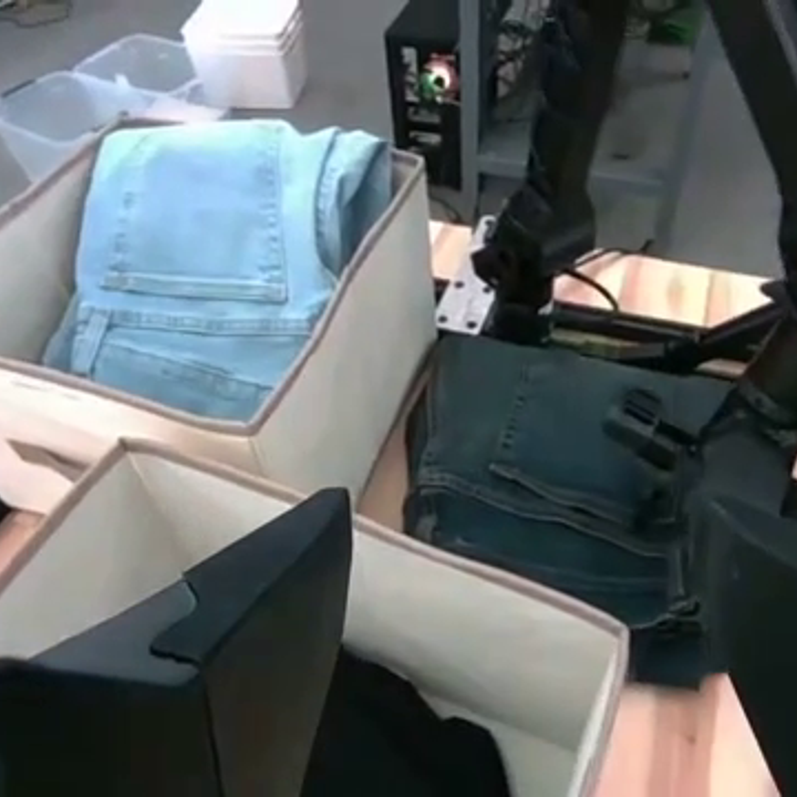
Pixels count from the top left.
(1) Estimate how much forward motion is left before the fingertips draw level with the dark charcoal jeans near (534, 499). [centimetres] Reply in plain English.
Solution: In the gripper's forward direction, the gap from the tips to the dark charcoal jeans near (534, 499) measures 37.9cm.
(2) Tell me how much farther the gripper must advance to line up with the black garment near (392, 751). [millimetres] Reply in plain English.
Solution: Projected onto the approach axis, the distance from the fingertips to the black garment near (392, 751) comes to 248mm.
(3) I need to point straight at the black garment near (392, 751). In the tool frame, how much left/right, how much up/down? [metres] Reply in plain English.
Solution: To line the gripper up with the black garment near (392, 751) in its own frame, it should move 0.050m to the left and 0.300m down.
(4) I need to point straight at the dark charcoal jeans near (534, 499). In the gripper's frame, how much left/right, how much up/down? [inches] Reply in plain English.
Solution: To center the dark charcoal jeans near (534, 499) on the tool axis, the gripper moves 1.8in to the right and 7.5in down.
